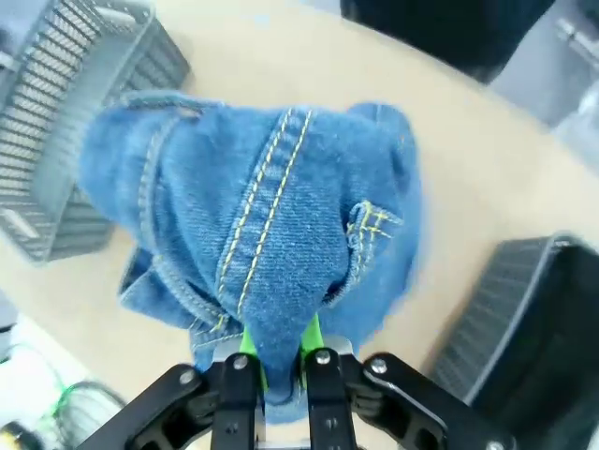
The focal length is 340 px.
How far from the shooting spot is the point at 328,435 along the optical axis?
72mm

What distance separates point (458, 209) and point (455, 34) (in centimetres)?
26.7

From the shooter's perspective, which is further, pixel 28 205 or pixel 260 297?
pixel 28 205

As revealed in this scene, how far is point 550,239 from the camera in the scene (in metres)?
0.242

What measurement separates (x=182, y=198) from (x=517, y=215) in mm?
401

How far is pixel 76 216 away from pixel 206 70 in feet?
0.780

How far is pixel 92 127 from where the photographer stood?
104 millimetres

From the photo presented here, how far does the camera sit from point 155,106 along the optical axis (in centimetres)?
11.8

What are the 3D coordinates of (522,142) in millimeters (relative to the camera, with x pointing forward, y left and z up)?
(352, -281, 114)

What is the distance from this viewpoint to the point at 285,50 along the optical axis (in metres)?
0.378

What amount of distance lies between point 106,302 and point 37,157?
0.862 feet

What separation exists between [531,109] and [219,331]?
1549 millimetres

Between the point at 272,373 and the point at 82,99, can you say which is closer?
the point at 272,373

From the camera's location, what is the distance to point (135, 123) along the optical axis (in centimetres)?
10.6

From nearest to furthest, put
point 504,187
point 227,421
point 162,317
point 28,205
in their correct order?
point 227,421 < point 162,317 < point 504,187 < point 28,205

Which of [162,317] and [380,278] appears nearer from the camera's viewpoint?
[380,278]

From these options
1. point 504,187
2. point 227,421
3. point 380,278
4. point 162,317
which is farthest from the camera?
point 504,187

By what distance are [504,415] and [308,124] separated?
29.4 cm

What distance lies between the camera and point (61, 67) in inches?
14.71

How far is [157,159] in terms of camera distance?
0.317ft

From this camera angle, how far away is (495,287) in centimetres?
31.7

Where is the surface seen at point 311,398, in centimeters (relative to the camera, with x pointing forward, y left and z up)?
(8.7, -0.3, -4.6)

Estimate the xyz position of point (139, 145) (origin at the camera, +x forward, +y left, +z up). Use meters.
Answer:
(0.099, 0.051, 0.028)
